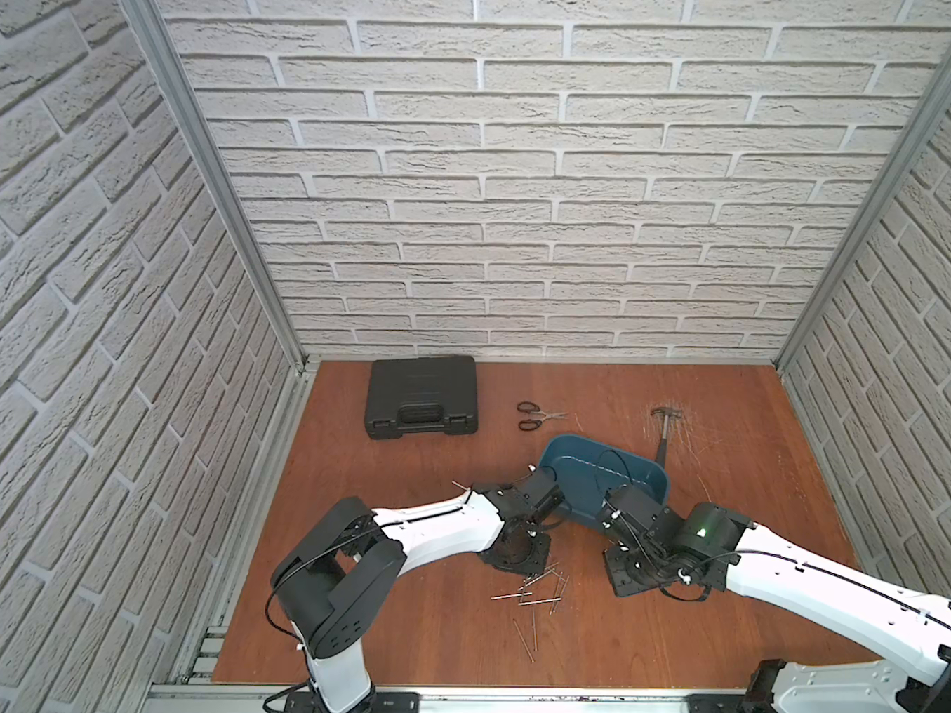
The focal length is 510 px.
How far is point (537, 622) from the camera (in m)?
0.844
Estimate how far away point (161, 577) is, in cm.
79.8
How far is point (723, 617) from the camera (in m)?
0.854
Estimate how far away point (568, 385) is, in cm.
119.1
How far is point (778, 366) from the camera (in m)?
1.248
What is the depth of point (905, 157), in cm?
86.3
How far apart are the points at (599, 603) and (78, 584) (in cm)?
73.8
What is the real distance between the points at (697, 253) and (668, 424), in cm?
36.2
